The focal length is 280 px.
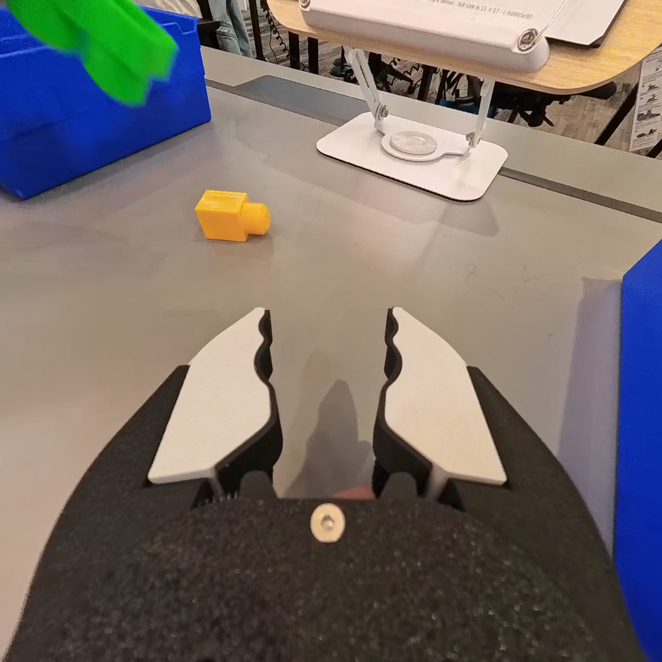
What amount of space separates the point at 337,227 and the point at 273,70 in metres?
0.519

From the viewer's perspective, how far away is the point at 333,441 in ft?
0.542

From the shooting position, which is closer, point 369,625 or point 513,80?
point 369,625

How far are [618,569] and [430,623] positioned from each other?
17.2 cm

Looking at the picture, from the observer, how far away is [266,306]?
22.1 cm

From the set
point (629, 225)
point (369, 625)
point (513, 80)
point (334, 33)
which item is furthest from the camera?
point (629, 225)

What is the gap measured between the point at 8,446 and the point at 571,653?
9.75 inches

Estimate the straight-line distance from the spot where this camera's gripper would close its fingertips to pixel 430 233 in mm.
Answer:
192

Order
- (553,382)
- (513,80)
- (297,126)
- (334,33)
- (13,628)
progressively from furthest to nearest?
(297,126) > (334,33) > (513,80) > (553,382) > (13,628)

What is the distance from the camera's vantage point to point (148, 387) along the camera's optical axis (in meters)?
0.180

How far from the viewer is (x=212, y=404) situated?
0.251 ft

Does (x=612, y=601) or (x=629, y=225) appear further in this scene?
(x=629, y=225)

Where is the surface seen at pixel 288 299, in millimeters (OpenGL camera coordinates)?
(-34, 26, -226)

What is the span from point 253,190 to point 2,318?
0.241 m

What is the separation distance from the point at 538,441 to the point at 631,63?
10.98 inches

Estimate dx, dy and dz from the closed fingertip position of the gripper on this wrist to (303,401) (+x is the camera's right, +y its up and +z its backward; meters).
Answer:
(-0.017, -0.055, -0.035)

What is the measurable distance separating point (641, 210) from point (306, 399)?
43.1 cm

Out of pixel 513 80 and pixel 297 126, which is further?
pixel 297 126

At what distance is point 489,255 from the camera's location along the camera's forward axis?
0.265 m

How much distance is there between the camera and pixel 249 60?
0.594m

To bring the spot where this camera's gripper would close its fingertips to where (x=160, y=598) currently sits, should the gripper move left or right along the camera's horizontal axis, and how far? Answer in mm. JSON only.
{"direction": "left", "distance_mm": 24}

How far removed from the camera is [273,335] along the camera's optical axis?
206 mm

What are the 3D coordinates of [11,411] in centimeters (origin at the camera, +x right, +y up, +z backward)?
(-19.4, -4.9, -16.9)

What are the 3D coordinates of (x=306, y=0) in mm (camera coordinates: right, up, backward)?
(-21, 292, -245)

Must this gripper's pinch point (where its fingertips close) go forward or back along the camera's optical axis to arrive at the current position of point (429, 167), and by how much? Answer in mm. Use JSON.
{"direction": "forward", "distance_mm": 205}

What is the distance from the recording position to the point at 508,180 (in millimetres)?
345

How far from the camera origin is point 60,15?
13.2cm
